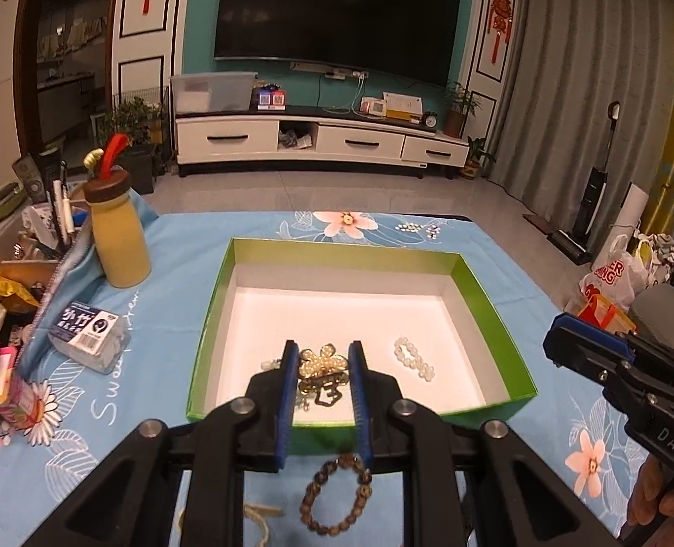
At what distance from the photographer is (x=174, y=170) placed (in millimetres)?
1647

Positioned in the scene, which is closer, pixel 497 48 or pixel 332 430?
pixel 332 430

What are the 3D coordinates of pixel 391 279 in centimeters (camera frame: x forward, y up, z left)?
(37.3, -0.7, -6.8)

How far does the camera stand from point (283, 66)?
1.631 metres

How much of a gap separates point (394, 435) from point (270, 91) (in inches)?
73.89

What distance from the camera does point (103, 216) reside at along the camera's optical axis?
26.7cm

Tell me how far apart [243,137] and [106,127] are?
2.898 ft

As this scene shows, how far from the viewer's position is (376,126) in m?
1.783

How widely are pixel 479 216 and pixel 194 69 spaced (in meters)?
2.100

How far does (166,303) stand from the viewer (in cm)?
32.0

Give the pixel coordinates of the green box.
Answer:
[490,300]

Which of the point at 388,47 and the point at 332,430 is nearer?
the point at 332,430

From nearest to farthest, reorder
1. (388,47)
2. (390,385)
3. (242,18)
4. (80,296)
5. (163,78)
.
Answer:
(390,385)
(80,296)
(242,18)
(163,78)
(388,47)

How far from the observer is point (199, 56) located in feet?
4.597

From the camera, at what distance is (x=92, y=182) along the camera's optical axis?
25.3 centimetres

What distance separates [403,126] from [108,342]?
2.047 metres

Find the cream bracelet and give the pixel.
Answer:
(258, 531)

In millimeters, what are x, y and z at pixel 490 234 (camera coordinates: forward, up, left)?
(1657, 234, -927)

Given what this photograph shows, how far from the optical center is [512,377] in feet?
0.790
